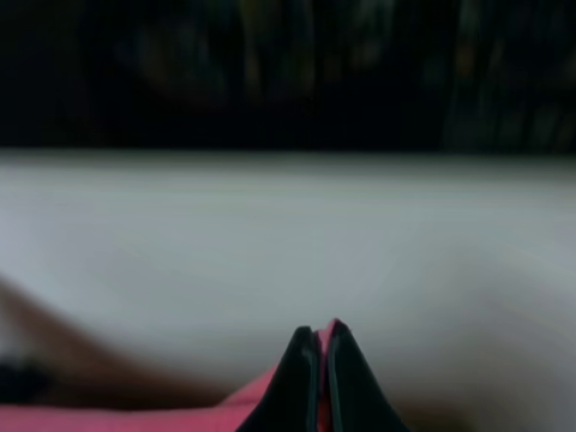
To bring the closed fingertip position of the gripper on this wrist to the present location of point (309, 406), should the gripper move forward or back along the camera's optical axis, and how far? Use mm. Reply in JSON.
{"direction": "back", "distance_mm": 33}

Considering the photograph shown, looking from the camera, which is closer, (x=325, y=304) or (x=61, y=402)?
(x=325, y=304)

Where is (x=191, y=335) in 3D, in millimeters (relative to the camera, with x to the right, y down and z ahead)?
(-125, 157, 524)

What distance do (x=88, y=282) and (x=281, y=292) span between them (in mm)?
269

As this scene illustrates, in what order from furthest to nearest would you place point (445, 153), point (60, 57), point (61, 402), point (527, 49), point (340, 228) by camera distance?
point (61, 402) > point (60, 57) > point (340, 228) > point (445, 153) > point (527, 49)

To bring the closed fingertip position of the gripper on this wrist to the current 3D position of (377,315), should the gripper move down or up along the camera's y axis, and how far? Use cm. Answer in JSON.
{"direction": "down", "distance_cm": 7.0}

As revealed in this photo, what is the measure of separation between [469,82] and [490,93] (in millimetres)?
18

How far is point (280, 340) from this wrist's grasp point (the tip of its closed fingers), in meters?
0.398

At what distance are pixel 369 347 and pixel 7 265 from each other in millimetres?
492

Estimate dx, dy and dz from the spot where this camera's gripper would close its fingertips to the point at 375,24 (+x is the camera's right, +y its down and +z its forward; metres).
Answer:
(0.057, -0.176, 0.188)

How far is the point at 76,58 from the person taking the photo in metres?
0.384

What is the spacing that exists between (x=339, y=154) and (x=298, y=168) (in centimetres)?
3.9

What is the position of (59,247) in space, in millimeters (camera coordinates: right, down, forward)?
(-279, 39, 501)

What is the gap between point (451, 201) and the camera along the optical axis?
30.9 cm

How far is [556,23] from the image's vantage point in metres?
0.247

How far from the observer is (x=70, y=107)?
0.420m

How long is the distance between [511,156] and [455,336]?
194mm

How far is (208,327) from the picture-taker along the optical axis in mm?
503

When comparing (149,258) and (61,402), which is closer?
(149,258)

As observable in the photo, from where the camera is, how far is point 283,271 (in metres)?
0.409

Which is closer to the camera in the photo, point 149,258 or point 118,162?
point 118,162

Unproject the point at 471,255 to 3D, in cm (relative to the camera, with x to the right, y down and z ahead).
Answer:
(16.1, 3.4, 33.0)

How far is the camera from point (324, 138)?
0.345m

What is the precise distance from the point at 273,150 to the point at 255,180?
34 millimetres

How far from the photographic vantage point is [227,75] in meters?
0.342

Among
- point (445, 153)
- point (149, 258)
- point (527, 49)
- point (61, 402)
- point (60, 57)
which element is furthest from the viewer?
point (61, 402)

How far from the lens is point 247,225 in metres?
0.388
